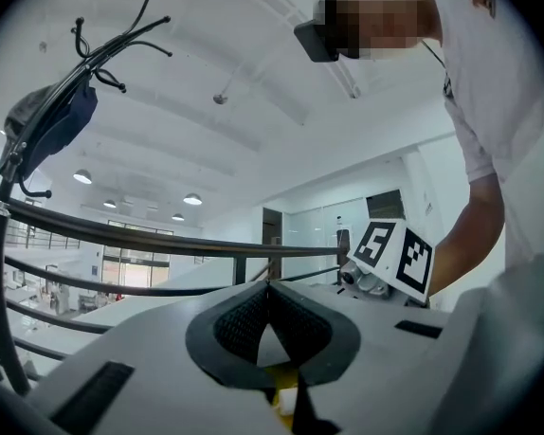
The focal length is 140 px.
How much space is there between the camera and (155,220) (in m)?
5.181

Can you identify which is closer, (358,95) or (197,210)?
(358,95)

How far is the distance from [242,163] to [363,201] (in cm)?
393.7

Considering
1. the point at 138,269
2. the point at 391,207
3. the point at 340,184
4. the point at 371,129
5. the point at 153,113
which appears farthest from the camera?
the point at 138,269

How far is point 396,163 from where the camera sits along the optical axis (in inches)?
119.34

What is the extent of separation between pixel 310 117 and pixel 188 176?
4514 millimetres

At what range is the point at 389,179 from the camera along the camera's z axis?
317.2cm

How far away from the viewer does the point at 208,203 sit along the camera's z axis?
5984 mm

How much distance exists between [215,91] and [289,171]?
229.1 cm

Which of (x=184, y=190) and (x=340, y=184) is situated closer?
(x=340, y=184)

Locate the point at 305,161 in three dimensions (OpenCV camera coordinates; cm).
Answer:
(69.8, -115.1, 279.7)

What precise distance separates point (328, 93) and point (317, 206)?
3199 millimetres

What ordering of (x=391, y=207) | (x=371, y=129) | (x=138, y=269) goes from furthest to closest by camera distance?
(x=138, y=269) > (x=391, y=207) > (x=371, y=129)

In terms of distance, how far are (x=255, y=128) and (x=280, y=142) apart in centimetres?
72.0

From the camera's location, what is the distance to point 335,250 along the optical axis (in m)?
1.557

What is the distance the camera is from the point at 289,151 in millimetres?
3146

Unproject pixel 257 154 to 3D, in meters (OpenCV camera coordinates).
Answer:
(-0.431, -1.863, 4.025)

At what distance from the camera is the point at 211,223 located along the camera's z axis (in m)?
5.891

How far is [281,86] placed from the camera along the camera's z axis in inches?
83.78

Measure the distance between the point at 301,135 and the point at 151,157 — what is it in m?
4.534

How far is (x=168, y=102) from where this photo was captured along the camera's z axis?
2.180 m

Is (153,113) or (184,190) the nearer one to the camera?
(153,113)

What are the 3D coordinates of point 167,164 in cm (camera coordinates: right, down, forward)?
(-346.6, -175.6, 392.6)
